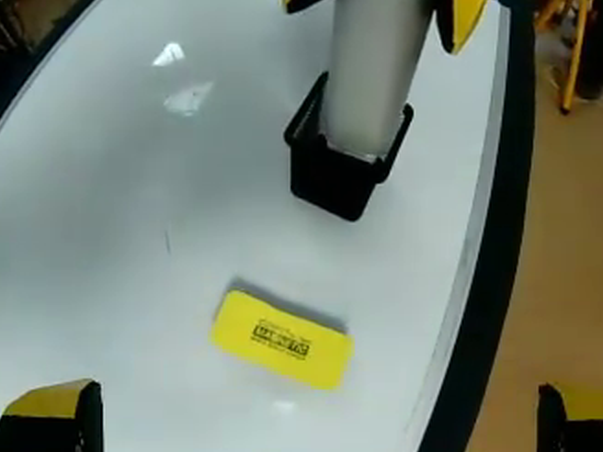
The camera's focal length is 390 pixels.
width of the yellow eraser near (256, 331) in scene: 2 in.
